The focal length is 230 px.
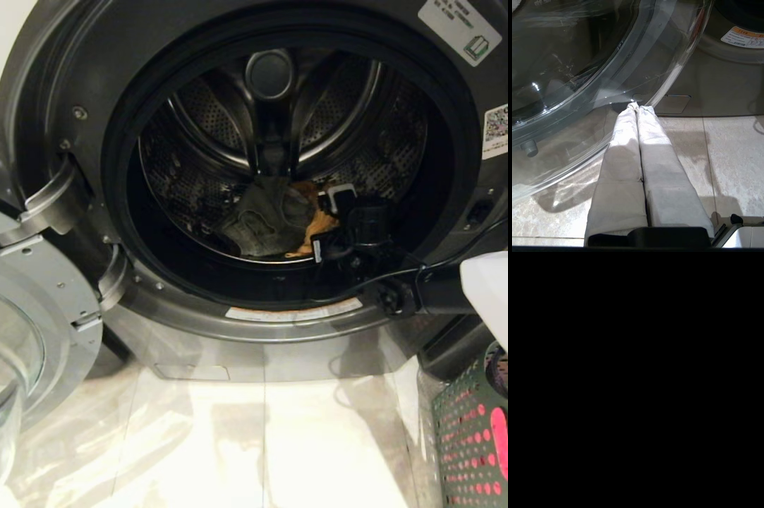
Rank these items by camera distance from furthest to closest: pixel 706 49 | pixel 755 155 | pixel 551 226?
pixel 755 155, pixel 551 226, pixel 706 49

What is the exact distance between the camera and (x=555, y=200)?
0.666m

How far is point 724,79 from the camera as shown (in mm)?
632

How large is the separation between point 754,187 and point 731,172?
0.077 m

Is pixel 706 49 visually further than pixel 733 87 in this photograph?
No

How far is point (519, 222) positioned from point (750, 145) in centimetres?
78.3

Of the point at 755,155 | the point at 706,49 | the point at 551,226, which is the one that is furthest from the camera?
the point at 755,155

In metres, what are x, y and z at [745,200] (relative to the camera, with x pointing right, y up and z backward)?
(0.327, -0.228, -0.723)

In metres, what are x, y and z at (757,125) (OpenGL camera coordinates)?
(0.421, 0.002, -0.840)

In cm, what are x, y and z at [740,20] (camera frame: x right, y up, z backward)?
(21.6, 22.3, -50.2)

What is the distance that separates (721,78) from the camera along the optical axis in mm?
624

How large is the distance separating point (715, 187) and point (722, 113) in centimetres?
24.9

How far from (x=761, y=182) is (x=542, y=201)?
68.7 centimetres

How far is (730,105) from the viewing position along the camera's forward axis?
2.497 feet

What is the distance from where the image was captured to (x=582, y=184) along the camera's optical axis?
0.691 metres

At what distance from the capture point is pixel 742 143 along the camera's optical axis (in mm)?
804

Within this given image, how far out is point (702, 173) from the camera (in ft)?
2.448

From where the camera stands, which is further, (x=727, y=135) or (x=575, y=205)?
(x=727, y=135)

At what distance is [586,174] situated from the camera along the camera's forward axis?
704 mm

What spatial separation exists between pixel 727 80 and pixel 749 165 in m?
0.312

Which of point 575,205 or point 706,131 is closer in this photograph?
point 575,205

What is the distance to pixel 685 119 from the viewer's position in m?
0.825

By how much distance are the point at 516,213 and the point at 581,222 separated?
201 millimetres
